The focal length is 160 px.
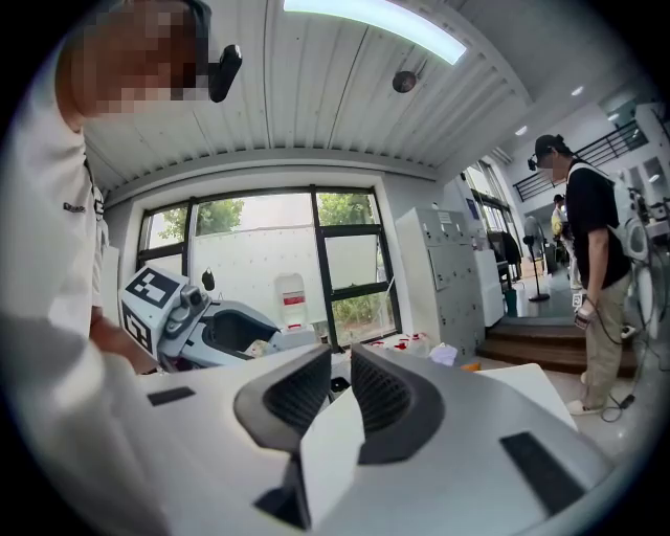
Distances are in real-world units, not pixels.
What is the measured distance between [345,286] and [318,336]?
711 millimetres

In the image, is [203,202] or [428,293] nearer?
[428,293]

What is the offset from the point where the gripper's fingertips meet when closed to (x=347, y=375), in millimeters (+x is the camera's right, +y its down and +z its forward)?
(69, 1067, 1337)

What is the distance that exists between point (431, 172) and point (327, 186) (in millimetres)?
1862

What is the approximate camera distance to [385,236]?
2.174 m

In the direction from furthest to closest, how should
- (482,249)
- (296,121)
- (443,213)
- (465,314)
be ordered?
(482,249) > (443,213) > (465,314) > (296,121)

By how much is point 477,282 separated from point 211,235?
346.3cm

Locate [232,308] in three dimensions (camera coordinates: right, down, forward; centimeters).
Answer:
(-15.4, 5.9, 19.6)

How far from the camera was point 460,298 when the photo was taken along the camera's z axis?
4.975 feet

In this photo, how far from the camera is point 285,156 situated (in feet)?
5.290

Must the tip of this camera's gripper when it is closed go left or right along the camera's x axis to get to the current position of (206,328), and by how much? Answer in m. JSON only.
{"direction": "left", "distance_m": 0.158}

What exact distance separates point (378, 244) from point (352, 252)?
432 millimetres

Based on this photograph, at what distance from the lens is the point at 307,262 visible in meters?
1.944

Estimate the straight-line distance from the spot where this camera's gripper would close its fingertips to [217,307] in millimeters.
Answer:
186

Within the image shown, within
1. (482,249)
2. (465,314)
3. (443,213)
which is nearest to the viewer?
(465,314)

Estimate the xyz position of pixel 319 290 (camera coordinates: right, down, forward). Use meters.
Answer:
(-0.260, 0.293, 1.921)

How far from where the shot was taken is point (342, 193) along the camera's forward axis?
2.215m

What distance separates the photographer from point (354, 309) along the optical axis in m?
2.015

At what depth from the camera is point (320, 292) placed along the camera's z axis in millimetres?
1919

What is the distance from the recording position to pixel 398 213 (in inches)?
79.16

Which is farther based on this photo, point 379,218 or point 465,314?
point 379,218

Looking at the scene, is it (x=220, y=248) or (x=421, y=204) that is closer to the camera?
(x=220, y=248)

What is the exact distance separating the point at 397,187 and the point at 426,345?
83.28 inches

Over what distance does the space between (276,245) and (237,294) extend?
76.9cm

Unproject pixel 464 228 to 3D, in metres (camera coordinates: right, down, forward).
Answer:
(1.615, -0.499, 1.737)

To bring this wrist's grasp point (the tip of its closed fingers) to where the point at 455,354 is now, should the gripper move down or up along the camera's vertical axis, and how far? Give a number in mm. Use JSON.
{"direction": "down", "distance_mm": 201}

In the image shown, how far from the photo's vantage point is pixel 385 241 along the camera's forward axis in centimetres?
217.4
